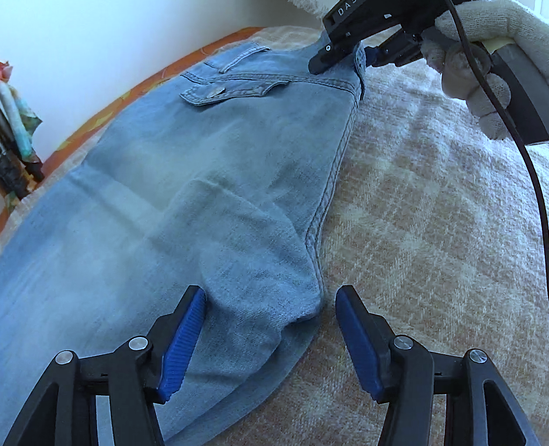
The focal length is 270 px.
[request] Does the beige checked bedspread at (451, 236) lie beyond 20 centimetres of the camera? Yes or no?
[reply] No.
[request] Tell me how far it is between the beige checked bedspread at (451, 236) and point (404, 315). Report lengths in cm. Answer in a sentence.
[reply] The distance from the beige checked bedspread at (451, 236) to point (404, 315) is 6.2 centimetres.
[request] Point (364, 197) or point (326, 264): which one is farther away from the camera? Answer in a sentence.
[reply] Of point (364, 197) and point (326, 264), the one sitting further away is point (364, 197).
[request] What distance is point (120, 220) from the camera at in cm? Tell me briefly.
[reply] The depth at point (120, 220) is 17.7 centimetres.
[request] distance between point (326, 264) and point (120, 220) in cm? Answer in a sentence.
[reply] Measured point to point, point (326, 264) and point (120, 220) are 14.7 centimetres apart.
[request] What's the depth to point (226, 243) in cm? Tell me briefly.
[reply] The z-distance from the camera to point (226, 243) is 14.1 centimetres.
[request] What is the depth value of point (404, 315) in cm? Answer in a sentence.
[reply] The estimated depth of point (404, 315) from the camera is 12.4 centimetres.
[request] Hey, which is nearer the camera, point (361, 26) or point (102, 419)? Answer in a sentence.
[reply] Of point (361, 26) and point (102, 419), nearest the camera position is point (102, 419).
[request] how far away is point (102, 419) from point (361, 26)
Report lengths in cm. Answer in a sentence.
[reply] Point (102, 419) lies at a distance from point (361, 26) of about 29.3 centimetres.
